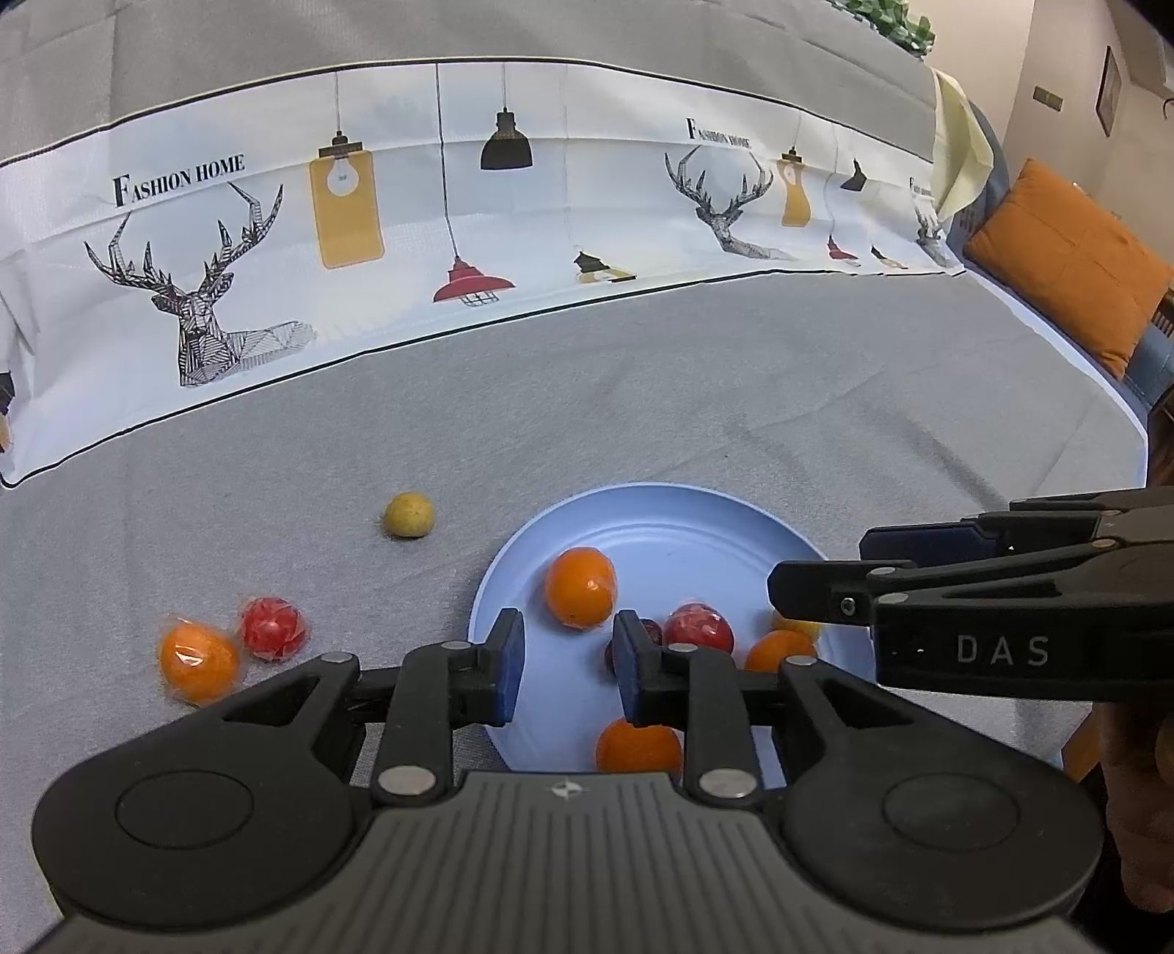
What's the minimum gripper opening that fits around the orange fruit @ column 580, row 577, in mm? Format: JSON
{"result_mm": 34}
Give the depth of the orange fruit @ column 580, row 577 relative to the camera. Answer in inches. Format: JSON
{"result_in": 9.9}
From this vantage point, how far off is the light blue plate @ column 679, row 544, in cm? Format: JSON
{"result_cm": 30.4}
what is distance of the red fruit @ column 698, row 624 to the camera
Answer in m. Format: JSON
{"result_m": 0.243}
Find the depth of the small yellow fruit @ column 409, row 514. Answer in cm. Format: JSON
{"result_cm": 28.7}
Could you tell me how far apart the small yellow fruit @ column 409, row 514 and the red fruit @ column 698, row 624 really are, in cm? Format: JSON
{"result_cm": 16.0}
